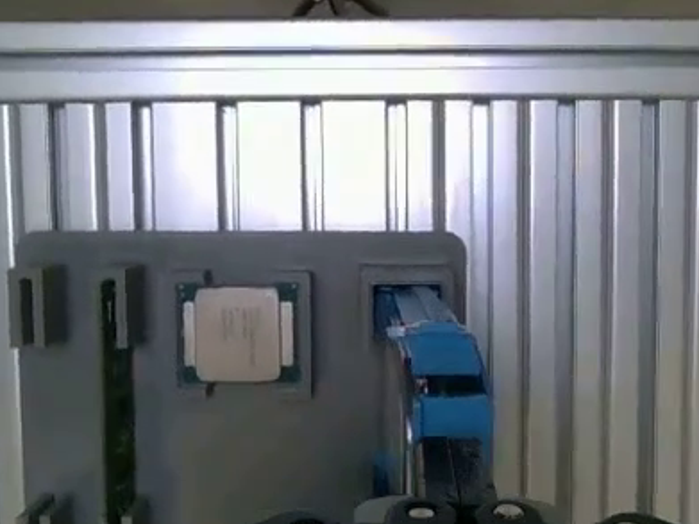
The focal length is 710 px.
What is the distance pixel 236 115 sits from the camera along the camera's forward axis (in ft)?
1.074

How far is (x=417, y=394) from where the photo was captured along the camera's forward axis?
172 millimetres

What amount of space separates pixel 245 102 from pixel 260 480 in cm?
17.5

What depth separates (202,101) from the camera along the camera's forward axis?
0.327 metres

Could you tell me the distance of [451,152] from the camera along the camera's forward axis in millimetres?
325

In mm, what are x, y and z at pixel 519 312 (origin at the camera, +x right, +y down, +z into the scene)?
(80, 24, 328)

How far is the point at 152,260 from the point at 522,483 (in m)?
0.203

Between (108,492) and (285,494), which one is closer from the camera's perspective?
(108,492)

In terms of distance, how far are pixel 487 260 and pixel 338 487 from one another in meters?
0.127

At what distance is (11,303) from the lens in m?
0.306

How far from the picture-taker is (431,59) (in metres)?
0.322

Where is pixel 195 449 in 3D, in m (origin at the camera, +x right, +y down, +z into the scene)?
(-0.071, 0.087, 0.333)

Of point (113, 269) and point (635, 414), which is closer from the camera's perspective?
point (113, 269)

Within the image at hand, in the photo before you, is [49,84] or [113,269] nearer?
[113,269]

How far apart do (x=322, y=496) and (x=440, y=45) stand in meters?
0.217

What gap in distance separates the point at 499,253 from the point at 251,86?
0.138 m

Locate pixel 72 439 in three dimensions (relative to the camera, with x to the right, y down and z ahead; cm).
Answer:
(-12.8, 8.2, 33.6)

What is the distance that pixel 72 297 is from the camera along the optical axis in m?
0.330

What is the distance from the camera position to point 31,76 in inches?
12.92

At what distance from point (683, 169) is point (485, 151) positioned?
0.310ft

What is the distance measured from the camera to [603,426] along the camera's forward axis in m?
0.331
